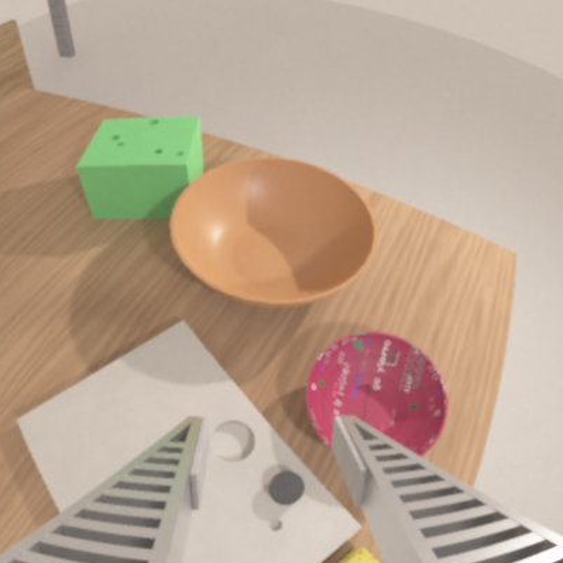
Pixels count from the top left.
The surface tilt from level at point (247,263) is 0 deg.
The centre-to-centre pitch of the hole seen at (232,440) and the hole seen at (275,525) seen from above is 2.6 in.
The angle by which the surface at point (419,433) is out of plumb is 49 deg.
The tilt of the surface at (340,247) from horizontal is 45 deg.
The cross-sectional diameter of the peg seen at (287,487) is 0.9 in.
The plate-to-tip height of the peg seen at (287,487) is 0.3 in.
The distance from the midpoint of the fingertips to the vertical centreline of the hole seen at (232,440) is 1.5 in.
